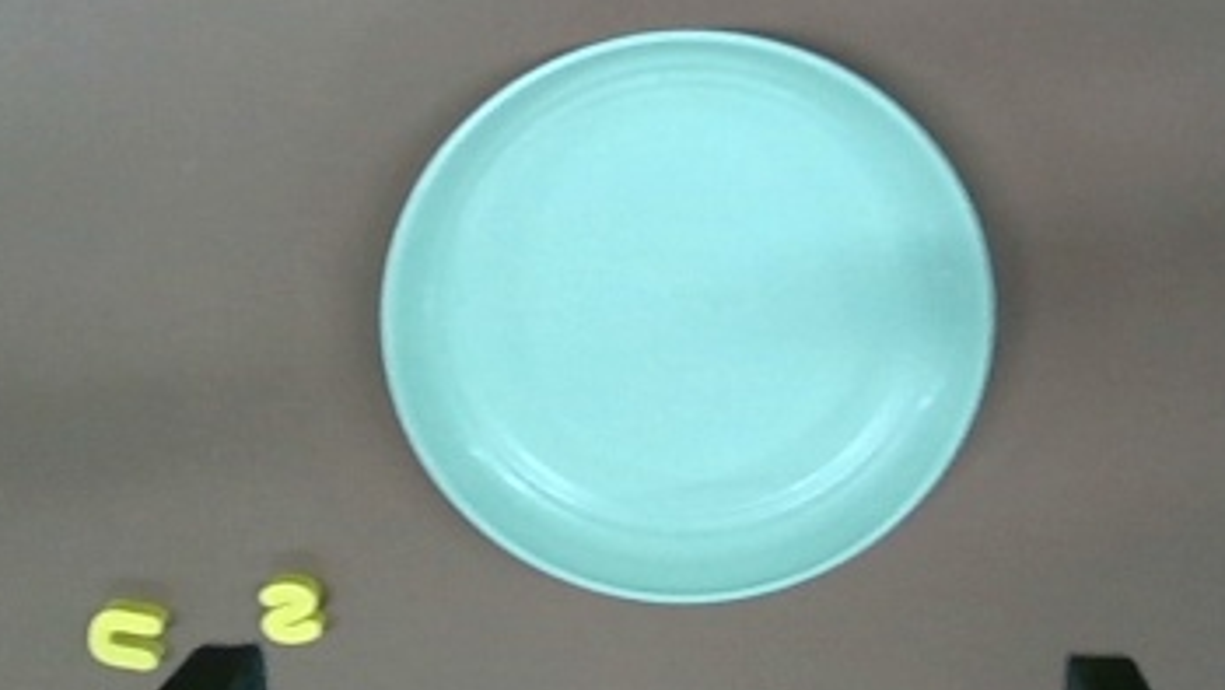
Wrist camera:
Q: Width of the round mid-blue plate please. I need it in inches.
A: Approximately 7.8 inches.
